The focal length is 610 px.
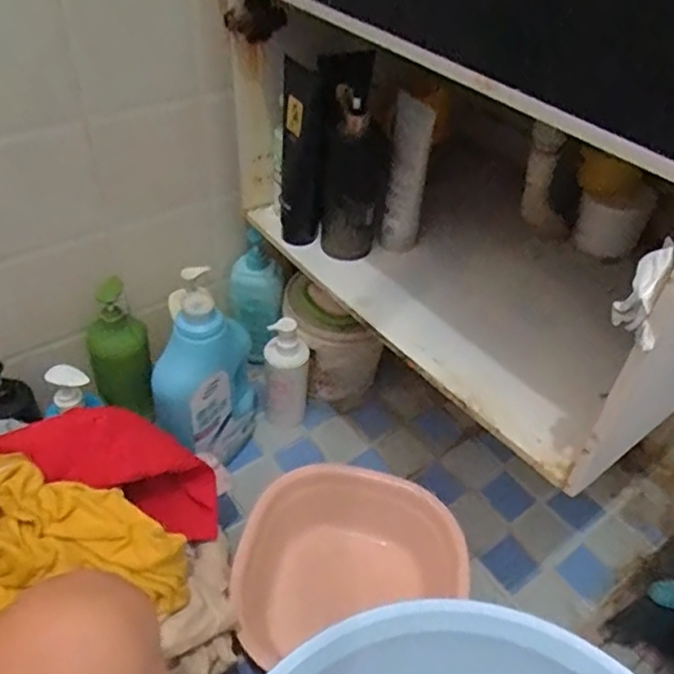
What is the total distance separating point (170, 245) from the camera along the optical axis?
900mm

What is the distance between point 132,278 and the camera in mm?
902

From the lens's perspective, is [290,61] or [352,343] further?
[352,343]

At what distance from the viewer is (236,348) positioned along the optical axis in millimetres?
787

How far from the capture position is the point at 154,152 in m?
0.803

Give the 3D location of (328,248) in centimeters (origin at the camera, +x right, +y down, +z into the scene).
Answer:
(-1.1, -11.7, 80.9)

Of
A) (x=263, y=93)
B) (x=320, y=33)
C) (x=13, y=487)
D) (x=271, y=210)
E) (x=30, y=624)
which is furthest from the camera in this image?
(x=271, y=210)

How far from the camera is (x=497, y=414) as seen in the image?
610 mm

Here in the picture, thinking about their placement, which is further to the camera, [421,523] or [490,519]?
[490,519]

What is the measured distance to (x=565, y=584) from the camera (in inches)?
33.96

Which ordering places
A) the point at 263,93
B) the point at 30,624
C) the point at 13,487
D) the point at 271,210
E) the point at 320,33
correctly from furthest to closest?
the point at 271,210
the point at 263,93
the point at 320,33
the point at 13,487
the point at 30,624

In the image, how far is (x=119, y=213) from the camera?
0.825 m

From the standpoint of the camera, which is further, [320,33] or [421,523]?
[421,523]

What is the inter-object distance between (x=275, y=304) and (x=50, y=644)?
0.713 metres

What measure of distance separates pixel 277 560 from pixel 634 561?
1.674 feet

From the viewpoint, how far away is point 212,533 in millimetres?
712

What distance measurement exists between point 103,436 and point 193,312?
7.08 inches

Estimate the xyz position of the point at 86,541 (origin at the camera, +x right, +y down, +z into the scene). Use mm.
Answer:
(-242, 198, 592)

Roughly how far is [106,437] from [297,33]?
0.513 meters

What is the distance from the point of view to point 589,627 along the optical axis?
0.816 m

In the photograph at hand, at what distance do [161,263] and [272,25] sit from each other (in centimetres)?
36.9

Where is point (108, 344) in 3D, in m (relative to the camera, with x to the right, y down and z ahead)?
(-0.312, 0.011, 0.839)

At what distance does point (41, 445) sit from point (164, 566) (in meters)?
0.207
